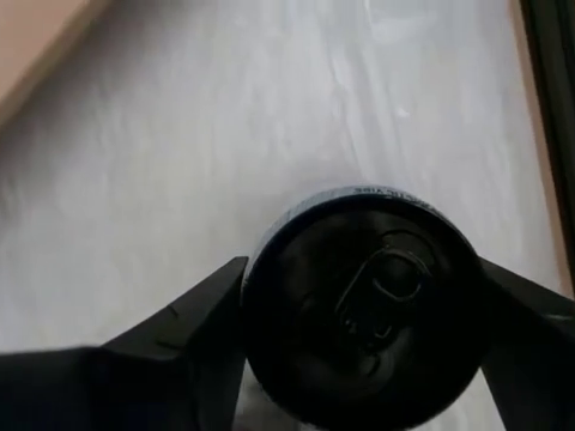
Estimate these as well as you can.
- Depth comparison between point (x=140, y=49) and the black-topped can near (x=363, y=298): which is farther?
= point (x=140, y=49)
- How far off is point (x=392, y=153) from whoever took this picture? [centimetres] Just the number.
= 22.5
- Depth to point (x=552, y=43), please. [centimetres] Just the number.
= 20.9
